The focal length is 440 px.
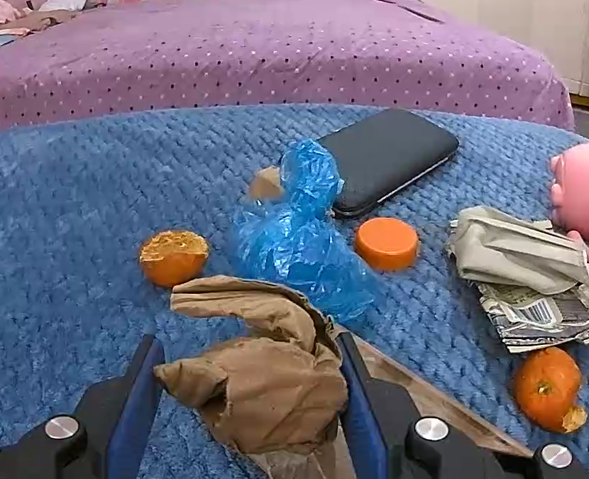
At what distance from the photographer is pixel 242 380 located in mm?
92

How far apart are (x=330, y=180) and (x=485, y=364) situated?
12.1 cm

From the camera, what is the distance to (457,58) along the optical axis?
89.9 cm

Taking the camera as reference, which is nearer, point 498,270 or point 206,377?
point 206,377

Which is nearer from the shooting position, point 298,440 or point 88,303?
point 298,440

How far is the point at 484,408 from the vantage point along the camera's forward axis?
17.6 cm

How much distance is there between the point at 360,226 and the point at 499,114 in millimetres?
864

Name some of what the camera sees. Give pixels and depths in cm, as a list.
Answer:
- printed wrapper (551, 316): 20.4 cm
- blue plastic bag (295, 241): 18.7 cm
- crumpled brown paper (274, 390): 9.2 cm
- purple bed (231, 57): 89.1 cm
- blue blanket (18, 284): 22.7 cm
- grey tissue (515, 248): 22.0 cm

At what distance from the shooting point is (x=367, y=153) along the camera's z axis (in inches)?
13.25

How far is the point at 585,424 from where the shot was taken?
162mm

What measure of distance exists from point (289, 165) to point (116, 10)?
207.5cm

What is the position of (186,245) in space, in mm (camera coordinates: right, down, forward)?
(-61, 3, 241)

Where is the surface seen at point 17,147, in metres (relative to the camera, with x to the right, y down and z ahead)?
(-0.272, -0.093, 0.366)

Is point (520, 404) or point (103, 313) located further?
point (103, 313)

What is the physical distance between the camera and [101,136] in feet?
1.244

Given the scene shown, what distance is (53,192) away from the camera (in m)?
0.307

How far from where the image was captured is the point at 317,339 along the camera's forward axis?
0.378 ft

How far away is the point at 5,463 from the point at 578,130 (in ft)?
8.339
